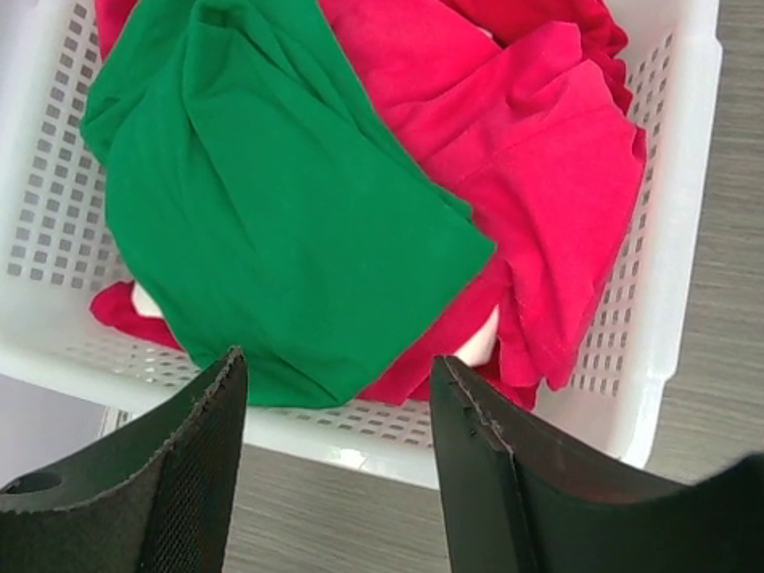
teleop here, will the cloth @ (256, 174) fit between the pads at 30 centimetres open? Answer: Yes.
So how far away from us is the cloth @ (256, 174) in this picture? Answer: 29.6 centimetres.
How long would a straight line from the cloth @ (256, 174) to the white basket @ (45, 255) be? Answer: ~15.9 centimetres
